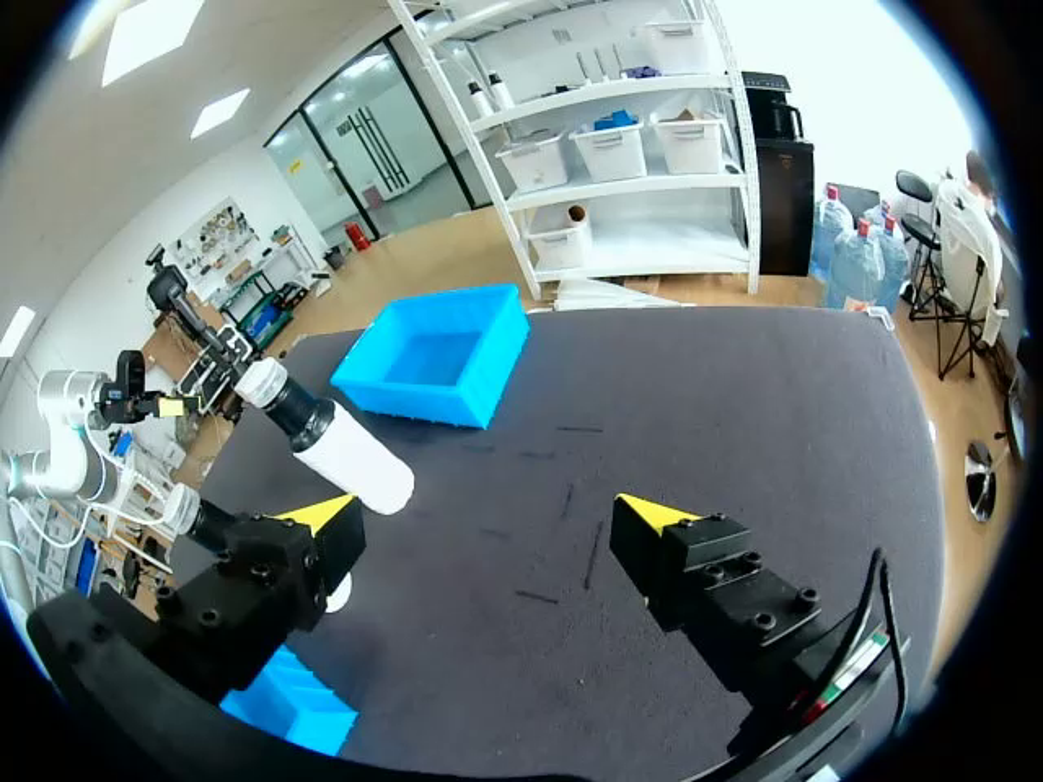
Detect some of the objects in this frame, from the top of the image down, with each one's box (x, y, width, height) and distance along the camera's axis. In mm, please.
1. white bottle: [489, 72, 26, 39], 1061 mm
2. white bottle: [468, 81, 26, 36], 1110 mm
3. white plastic storage box: [652, 116, 72, 58], 892 mm
4. white plastic storage box: [570, 122, 77, 60], 1064 mm
5. white plastic storage box: [495, 130, 74, 62], 1265 mm
6. white storage shelf: [507, 160, 239, 52], 1247 mm
7. white plastic storage box: [526, 204, 67, 66], 1515 mm
8. white storage shelf: [535, 218, 215, 64], 1468 mm
9. blue plastic bin: [331, 285, 199, 143], 477 mm

